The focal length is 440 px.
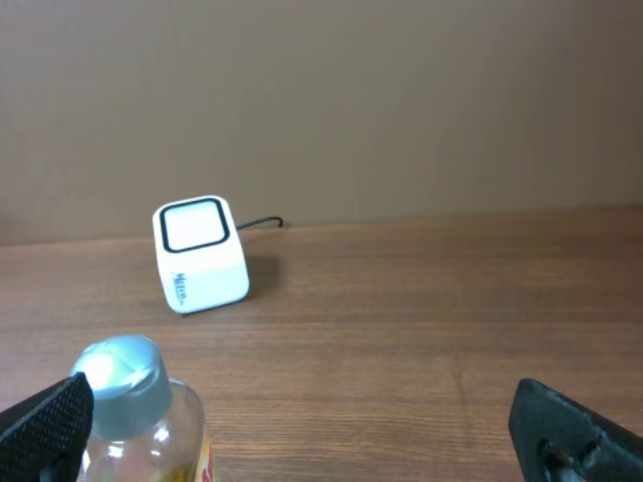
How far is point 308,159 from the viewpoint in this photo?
60.0 centimetres

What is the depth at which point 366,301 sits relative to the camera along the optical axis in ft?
1.491

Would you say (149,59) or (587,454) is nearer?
(587,454)

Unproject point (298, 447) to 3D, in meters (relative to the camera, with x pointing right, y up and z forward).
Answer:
(-0.017, -0.144, 0.300)

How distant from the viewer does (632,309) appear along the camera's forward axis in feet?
1.327

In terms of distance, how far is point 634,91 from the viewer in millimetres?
536

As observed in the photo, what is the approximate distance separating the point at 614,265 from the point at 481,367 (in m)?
0.229

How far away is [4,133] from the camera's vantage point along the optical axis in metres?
0.607

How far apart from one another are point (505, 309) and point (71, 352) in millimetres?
425

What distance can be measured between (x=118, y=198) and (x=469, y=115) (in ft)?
1.681

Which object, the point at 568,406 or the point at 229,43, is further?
the point at 229,43

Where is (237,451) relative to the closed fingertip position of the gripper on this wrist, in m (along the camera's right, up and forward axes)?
(-0.054, -0.114, 0.207)

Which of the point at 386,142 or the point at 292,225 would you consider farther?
the point at 292,225

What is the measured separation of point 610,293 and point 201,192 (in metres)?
0.513

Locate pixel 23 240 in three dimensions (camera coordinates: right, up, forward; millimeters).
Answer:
(-492, 1, 689)

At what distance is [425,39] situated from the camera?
1.711 ft

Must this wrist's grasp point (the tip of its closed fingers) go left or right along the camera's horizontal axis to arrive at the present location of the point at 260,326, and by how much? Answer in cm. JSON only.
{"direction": "left", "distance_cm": 5.6}

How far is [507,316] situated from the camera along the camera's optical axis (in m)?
0.412

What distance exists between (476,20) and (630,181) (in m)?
0.299

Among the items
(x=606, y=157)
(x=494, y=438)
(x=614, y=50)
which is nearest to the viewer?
(x=494, y=438)

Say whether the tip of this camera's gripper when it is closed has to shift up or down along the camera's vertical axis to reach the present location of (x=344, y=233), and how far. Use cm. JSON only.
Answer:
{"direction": "up", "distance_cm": 4.5}

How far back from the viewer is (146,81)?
22.14 inches

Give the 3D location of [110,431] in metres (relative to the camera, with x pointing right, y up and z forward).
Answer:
(-0.073, -0.066, 0.146)

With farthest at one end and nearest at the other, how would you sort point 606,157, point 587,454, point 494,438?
1. point 606,157
2. point 494,438
3. point 587,454

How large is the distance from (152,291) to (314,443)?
11.79 inches

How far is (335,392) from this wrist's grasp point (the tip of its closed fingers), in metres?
0.264

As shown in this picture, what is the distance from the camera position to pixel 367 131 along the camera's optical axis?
1.894 ft
